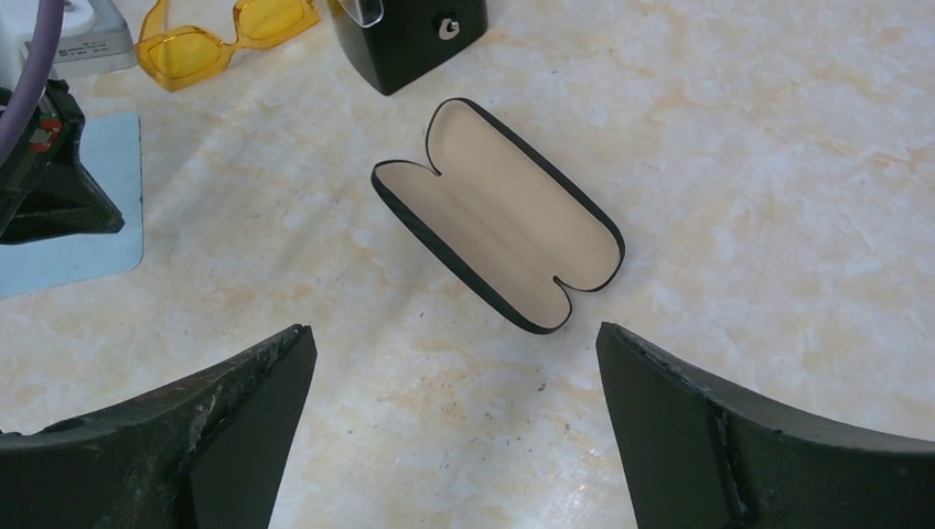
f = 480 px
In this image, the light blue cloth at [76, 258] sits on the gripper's left.
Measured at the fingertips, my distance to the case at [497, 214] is 0.201 meters.
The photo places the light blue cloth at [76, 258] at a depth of 0.367 meters.
